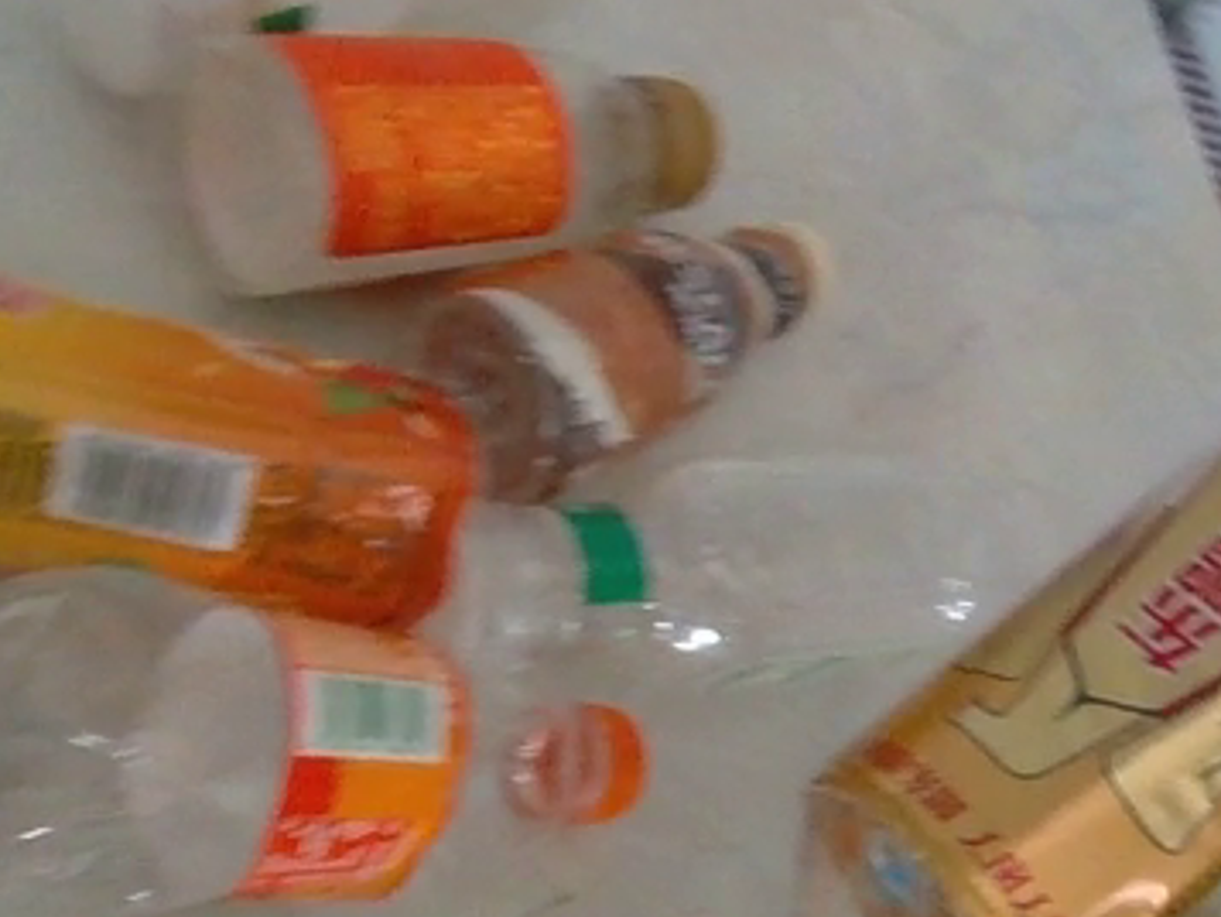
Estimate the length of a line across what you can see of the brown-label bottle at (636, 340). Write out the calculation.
True span: about 4.9 cm
Opposite edges: (591, 247), (676, 422)
Apparent span = sqrt((676 - 591)^2 + (422 - 247)^2) = 195 px
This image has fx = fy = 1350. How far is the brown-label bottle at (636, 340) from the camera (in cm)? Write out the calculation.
Depth = focal length * true span / apparent span = 1350 * 4.9 / 195 = 33.9 cm
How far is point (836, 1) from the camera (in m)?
0.544
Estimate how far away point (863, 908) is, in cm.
23.4
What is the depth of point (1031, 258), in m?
0.575
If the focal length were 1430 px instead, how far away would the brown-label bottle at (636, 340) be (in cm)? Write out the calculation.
Depth = focal length * true span / apparent span = 1430 * 4.9 / 195 = 35.9 cm
